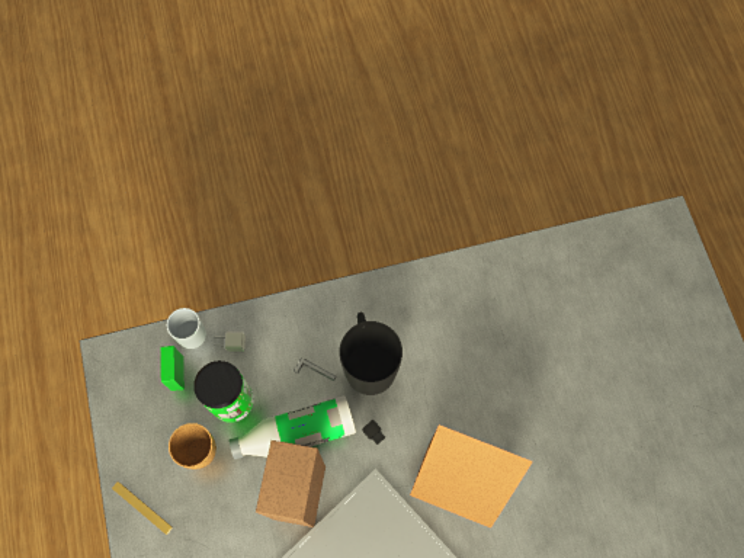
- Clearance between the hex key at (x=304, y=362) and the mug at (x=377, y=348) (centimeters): 1.4 cm
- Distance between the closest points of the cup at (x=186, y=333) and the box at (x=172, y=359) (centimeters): 1.1 cm
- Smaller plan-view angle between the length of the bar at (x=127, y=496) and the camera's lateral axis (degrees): 37 degrees
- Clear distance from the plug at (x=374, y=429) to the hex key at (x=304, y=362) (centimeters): 8.3 cm
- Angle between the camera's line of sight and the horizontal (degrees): 71 degrees
